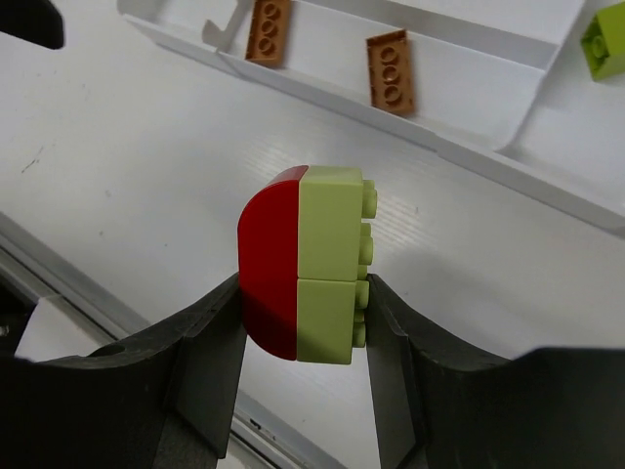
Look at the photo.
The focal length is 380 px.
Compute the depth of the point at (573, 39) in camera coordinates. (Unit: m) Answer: 0.261 m
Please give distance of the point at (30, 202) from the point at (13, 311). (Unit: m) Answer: 0.119 m
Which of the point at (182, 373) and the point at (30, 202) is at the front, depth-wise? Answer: The point at (182, 373)
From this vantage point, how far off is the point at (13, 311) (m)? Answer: 0.405 m
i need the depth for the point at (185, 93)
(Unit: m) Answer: 0.369 m
